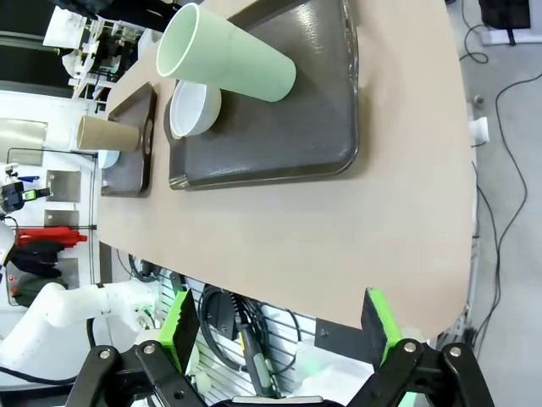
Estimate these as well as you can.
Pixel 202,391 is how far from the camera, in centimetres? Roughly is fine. 74 cm.
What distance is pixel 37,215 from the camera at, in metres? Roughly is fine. 3.23 m.
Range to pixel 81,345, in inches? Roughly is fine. 136 in.
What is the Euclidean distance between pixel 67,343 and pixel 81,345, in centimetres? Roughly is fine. 22 cm.
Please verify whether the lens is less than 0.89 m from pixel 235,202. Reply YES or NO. YES.
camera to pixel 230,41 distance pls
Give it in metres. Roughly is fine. 0.28 m.
